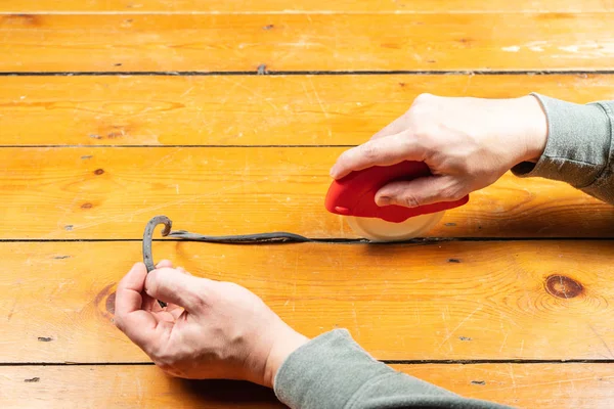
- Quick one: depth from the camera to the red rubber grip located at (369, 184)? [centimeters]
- approximately 83.7 cm
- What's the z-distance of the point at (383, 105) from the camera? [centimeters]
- approximately 99.3 cm
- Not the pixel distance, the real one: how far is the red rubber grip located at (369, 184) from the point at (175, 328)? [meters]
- approximately 0.202 m
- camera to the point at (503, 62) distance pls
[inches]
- approximately 40.8 in
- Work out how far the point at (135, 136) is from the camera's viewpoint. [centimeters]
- approximately 96.6 cm
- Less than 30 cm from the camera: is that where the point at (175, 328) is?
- no
